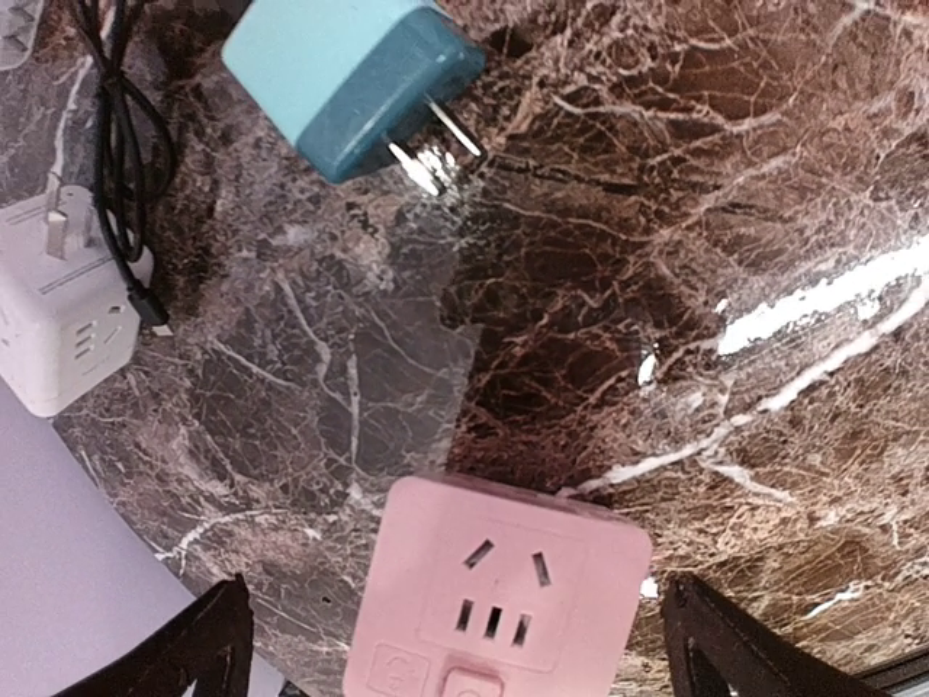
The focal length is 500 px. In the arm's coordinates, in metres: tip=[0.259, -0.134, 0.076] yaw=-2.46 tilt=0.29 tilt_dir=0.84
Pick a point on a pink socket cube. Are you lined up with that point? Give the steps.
Pink socket cube: at (501, 591)
Spot straight below the gripper: (469, 598)
Error right in the picture ≈ 0.006 m
Error up in the picture ≈ 0.001 m
Picture right, in the arm's axes = (cos(yaw), sin(yaw)) = (cos(-2.46), sin(-2.46)) = (-0.777, -0.630)
Picture up, in the arm's axes = (-sin(yaw), cos(yaw)) = (0.630, -0.777)
Move = error right * picture right + error up * picture up = 0.006 * (-0.777, -0.630) + 0.001 * (0.630, -0.777) = (-0.004, -0.005) m
New position = tip + move = (0.259, -0.134) + (-0.004, -0.005) = (0.255, -0.139) m
Distance to move = sqrt((-0.004)^2 + (-0.005)^2) = 0.006 m
Lined up (within 0.02 m)? 0.006 < 0.02, so yes
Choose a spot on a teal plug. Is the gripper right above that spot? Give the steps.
Teal plug: at (350, 76)
Spot straight below the gripper: (469, 598)
Error right in the picture ≈ -0.030 m
Error up in the picture ≈ 0.099 m
Picture right, in the arm's axes = (cos(yaw), sin(yaw)) = (cos(-2.46), sin(-2.46)) = (-0.777, -0.630)
Picture up, in the arm's axes = (-sin(yaw), cos(yaw)) = (0.630, -0.777)
Move = error right * picture right + error up * picture up = -0.030 * (-0.777, -0.630) + 0.099 * (0.630, -0.777) = (0.086, -0.058) m
New position = tip + move = (0.259, -0.134) + (0.086, -0.058) = (0.345, -0.192) m
Distance to move = sqrt(0.086^2 + (-0.058)^2) = 0.104 m
Lined up (within 0.02 m)? 0.104 >= 0.02, so no
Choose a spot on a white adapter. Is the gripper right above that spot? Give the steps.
White adapter: at (68, 323)
Spot straight below the gripper: (469, 598)
Error right in the picture ≈ -0.130 m
Error up in the picture ≈ 0.046 m
Picture right, in the arm's axes = (cos(yaw), sin(yaw)) = (cos(-2.46), sin(-2.46)) = (-0.777, -0.630)
Picture up, in the arm's axes = (-sin(yaw), cos(yaw)) = (0.630, -0.777)
Move = error right * picture right + error up * picture up = -0.130 * (-0.777, -0.630) + 0.046 * (0.630, -0.777) = (0.130, 0.046) m
New position = tip + move = (0.259, -0.134) + (0.130, 0.046) = (0.389, -0.088) m
Distance to move = sqrt(0.130^2 + 0.046^2) = 0.138 m
Lined up (within 0.02 m)? 0.138 >= 0.02, so no
